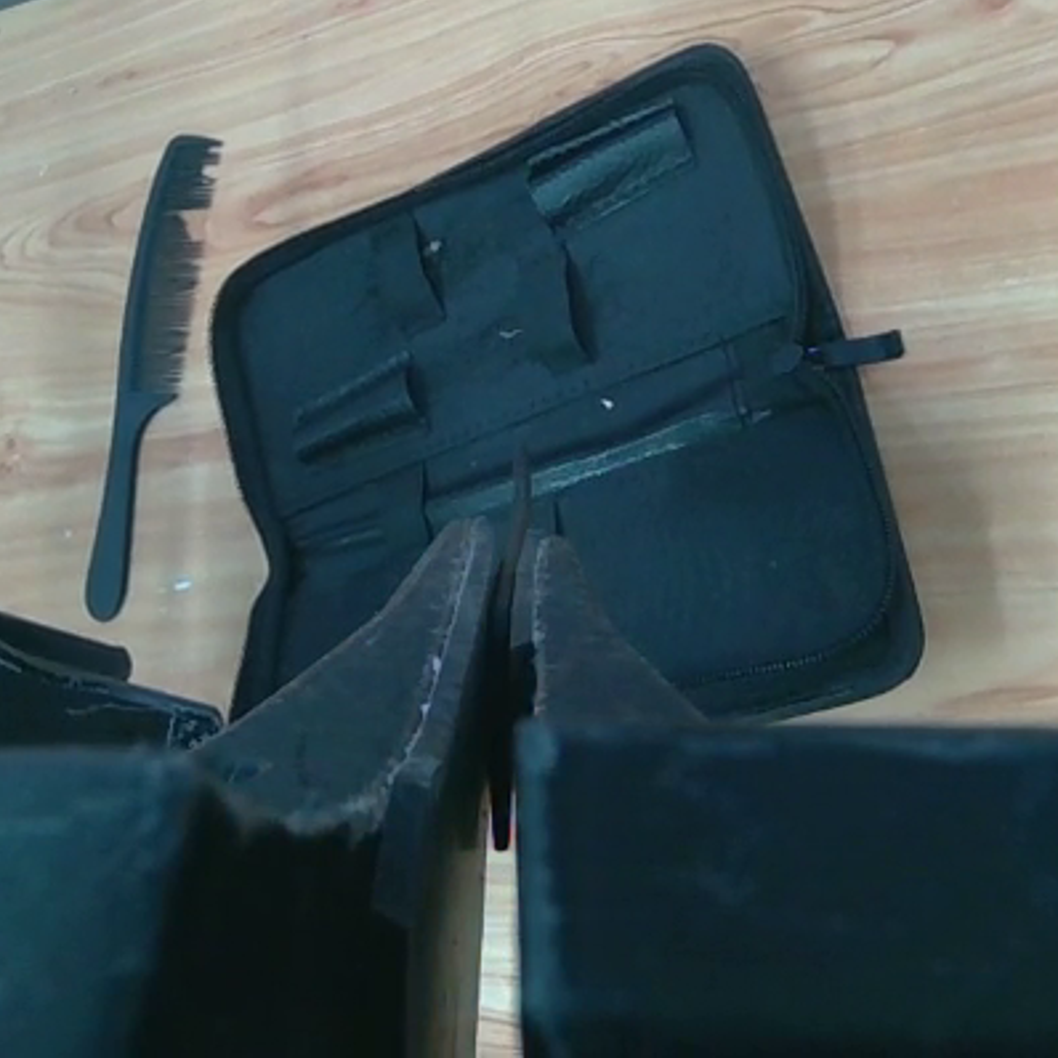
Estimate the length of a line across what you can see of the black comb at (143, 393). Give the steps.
Physical span: about 20.5 cm
Edges: (104, 621), (188, 136)
Span in pixels = sqrt((188 - 104)^2 + (621 - 136)^2) = 492 px
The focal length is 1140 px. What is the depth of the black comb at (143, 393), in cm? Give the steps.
Distance = focal length * physical span / span in pixels = 1140 * 20.5 / 492 = 47.5 cm
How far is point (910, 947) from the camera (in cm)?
3.0
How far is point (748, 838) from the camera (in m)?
0.032
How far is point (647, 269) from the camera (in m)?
0.365
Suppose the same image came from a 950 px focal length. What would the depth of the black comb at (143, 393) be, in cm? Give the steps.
Distance = focal length * physical span / span in pixels = 950 * 20.5 / 492 = 39.6 cm
